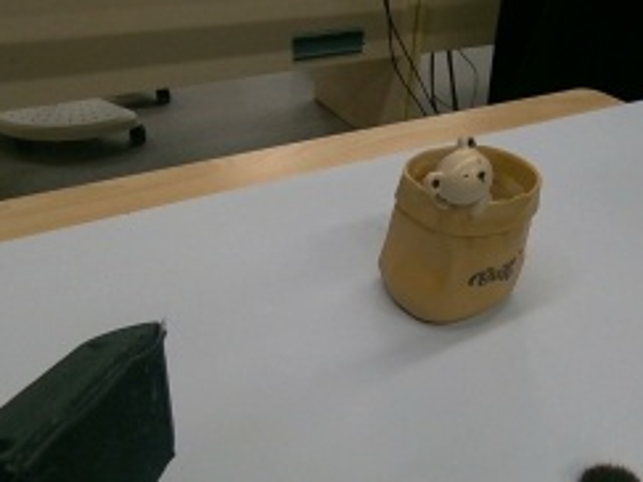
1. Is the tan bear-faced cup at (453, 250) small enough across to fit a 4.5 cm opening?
No
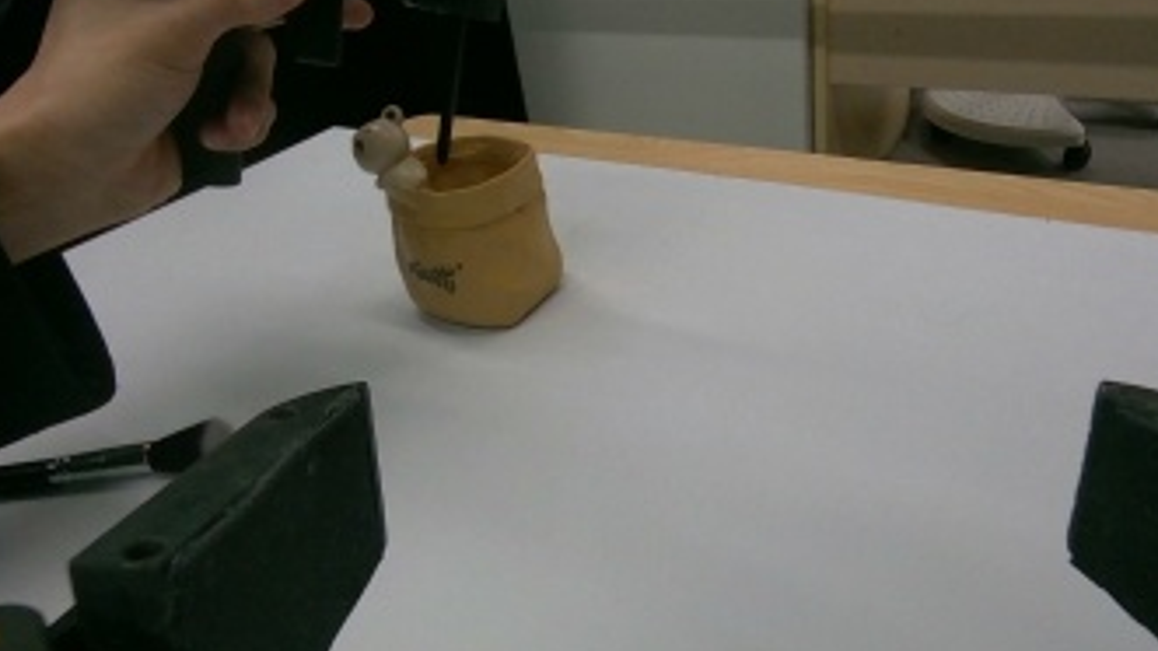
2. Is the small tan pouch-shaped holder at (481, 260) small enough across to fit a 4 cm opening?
No
